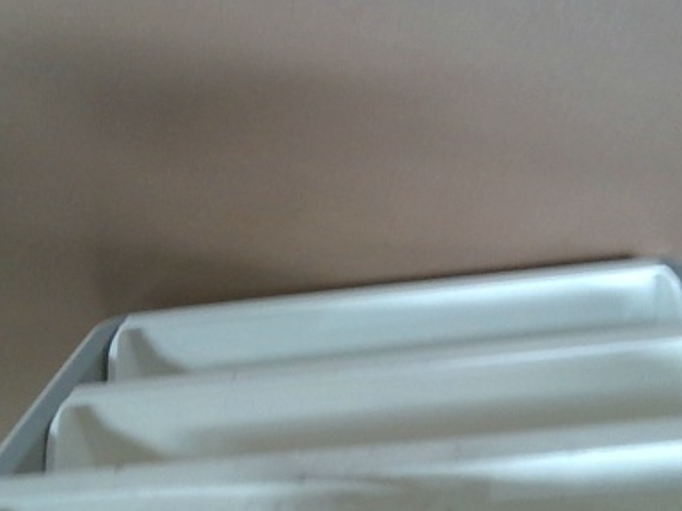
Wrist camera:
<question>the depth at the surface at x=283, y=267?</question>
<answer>I'd say 32.7 cm.</answer>
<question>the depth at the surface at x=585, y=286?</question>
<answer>I'd say 30.5 cm.</answer>
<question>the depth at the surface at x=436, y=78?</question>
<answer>I'd say 29.4 cm.</answer>
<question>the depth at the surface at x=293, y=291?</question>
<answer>I'd say 33.2 cm.</answer>
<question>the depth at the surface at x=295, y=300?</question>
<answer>I'd say 32.1 cm.</answer>
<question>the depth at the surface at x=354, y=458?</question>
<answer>I'd say 19.0 cm.</answer>
